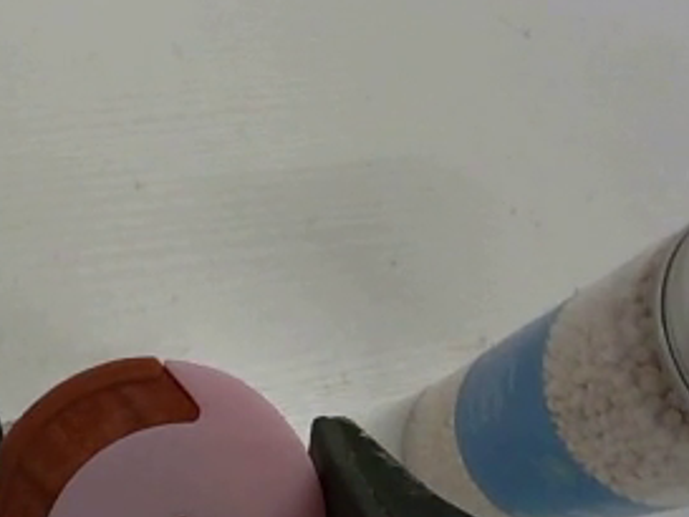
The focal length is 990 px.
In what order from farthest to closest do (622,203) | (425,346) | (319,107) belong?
(622,203)
(319,107)
(425,346)

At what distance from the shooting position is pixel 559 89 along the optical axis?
41.1 cm

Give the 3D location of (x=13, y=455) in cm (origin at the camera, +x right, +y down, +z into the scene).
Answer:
(-4.3, 2.6, 12.3)

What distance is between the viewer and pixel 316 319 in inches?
13.37

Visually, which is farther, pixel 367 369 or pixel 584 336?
pixel 367 369

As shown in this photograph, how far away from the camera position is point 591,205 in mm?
394

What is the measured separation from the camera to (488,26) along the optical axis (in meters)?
0.412

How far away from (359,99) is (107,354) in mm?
140

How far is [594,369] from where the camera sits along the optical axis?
232mm

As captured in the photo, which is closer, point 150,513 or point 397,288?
point 150,513

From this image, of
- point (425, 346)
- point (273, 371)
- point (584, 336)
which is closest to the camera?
point (584, 336)

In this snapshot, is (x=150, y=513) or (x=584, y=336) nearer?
(x=150, y=513)

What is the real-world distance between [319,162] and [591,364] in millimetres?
157

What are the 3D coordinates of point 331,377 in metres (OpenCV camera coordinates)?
(-0.005, 0.040, 0.333)

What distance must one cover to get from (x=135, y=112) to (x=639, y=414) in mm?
206

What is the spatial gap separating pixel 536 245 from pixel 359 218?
0.068 m

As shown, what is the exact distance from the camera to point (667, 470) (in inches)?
8.93

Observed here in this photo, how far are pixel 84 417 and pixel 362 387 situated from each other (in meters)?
0.214

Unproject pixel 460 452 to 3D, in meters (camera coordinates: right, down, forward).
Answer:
(0.033, 0.057, 0.293)

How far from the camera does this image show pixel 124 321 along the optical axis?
31.7 centimetres

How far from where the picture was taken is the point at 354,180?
36.5cm

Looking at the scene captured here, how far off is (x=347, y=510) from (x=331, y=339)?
0.716 ft

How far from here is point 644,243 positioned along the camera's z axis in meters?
0.395
